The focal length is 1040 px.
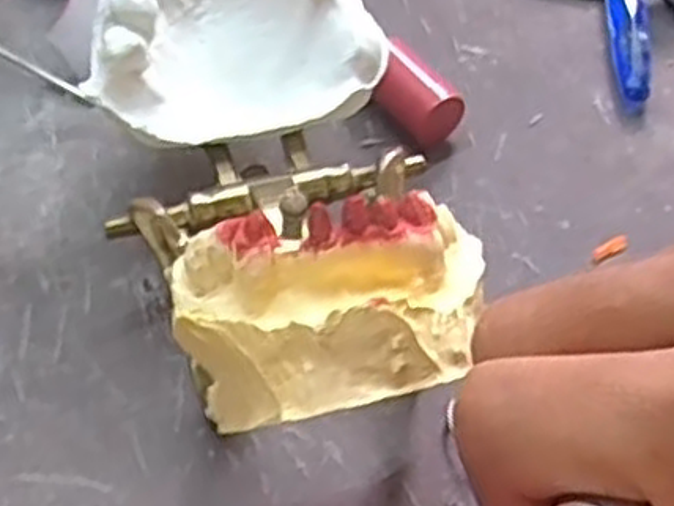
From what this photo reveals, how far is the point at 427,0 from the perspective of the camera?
33.2 centimetres

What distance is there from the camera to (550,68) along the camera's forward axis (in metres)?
0.31

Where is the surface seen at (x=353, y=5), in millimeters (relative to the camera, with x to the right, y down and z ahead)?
(4, -63, 259)

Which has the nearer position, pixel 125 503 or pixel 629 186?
pixel 125 503

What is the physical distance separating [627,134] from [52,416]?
0.576 feet

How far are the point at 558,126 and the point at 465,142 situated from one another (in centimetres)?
2.8

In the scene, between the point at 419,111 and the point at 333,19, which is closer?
the point at 333,19

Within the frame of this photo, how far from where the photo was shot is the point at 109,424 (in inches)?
9.38

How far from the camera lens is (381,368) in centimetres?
16.9

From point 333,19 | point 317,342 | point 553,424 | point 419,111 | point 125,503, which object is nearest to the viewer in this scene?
point 553,424

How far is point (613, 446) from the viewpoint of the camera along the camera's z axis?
13.3 cm

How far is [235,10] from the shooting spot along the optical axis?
0.875ft

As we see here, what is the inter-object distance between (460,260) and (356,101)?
6.7 centimetres

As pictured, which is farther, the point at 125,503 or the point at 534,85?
the point at 534,85

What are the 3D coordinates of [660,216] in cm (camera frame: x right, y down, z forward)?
(8.8, -1.0, 27.9)

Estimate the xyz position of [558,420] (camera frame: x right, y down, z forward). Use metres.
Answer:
(0.029, 0.022, 0.137)

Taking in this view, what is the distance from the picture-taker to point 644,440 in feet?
0.43

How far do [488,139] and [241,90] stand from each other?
0.254ft

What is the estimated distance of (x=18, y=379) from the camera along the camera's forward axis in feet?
0.80

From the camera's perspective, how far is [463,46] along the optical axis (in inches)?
12.58

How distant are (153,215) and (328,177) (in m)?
0.04

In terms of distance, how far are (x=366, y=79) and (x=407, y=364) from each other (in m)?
0.10

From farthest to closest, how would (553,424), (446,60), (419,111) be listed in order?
(446,60) → (419,111) → (553,424)
